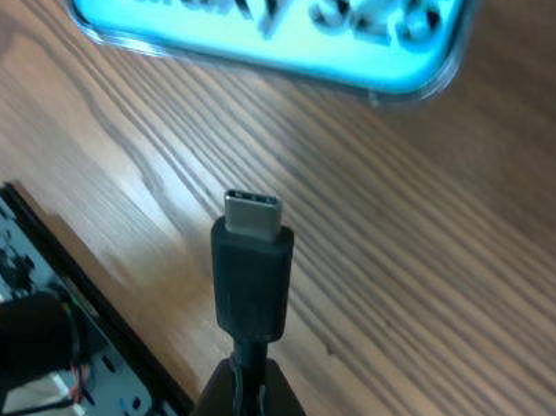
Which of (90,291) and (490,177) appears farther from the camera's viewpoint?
(90,291)

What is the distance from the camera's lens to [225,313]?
0.09m

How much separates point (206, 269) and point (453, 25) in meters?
0.26

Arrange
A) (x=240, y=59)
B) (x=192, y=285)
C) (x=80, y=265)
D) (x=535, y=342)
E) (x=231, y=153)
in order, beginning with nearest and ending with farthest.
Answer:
(x=240, y=59) < (x=535, y=342) < (x=231, y=153) < (x=192, y=285) < (x=80, y=265)

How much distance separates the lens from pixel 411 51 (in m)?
0.06

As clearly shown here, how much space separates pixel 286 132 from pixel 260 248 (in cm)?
19.3

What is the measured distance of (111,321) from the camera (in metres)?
0.33

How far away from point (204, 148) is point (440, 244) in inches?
6.08

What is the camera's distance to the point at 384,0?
0.210 ft

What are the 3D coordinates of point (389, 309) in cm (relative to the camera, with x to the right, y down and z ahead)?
(6.0, 5.5, 24.5)

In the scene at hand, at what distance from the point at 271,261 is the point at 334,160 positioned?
0.18 meters

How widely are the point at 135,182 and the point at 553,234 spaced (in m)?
0.26

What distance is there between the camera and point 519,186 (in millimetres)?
213

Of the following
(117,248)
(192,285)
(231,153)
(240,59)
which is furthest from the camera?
(117,248)

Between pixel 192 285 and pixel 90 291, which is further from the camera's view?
pixel 90 291

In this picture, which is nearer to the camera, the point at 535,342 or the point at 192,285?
the point at 535,342

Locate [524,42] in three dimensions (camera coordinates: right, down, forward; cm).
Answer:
(11.0, -7.4, 20.7)

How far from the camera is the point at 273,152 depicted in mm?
268

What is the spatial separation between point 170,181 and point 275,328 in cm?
23.8

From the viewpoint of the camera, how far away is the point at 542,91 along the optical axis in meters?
0.21

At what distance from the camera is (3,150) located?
395 mm

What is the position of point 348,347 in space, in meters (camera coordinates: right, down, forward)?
(0.040, 0.080, 0.258)

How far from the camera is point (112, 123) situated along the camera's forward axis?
32.7 cm
